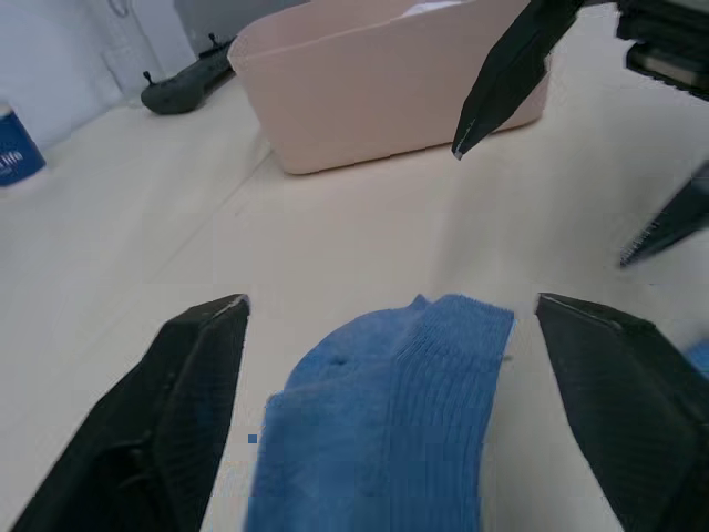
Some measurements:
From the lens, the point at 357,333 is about 202 mm away.
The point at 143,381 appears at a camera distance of 63 mm.
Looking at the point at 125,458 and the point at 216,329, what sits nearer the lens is the point at 125,458.
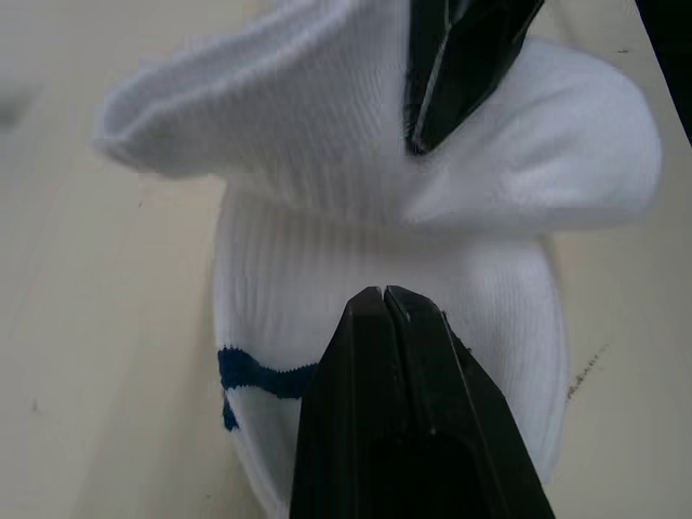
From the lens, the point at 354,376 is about 62 mm away.
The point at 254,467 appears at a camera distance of 86 mm.
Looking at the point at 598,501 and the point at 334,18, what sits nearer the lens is the point at 334,18.
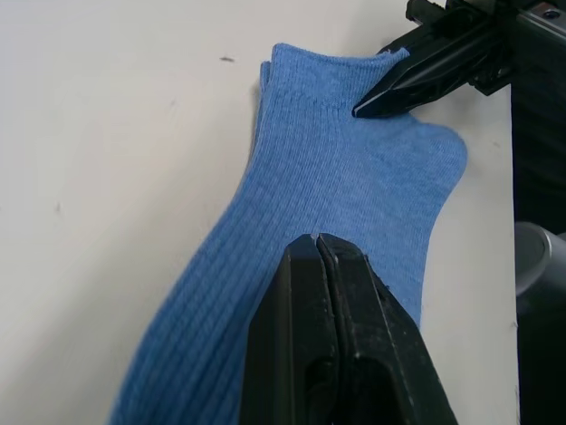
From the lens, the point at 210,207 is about 129 mm away.
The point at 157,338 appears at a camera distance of 94 mm.
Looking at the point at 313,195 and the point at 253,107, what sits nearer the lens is the point at 313,195.
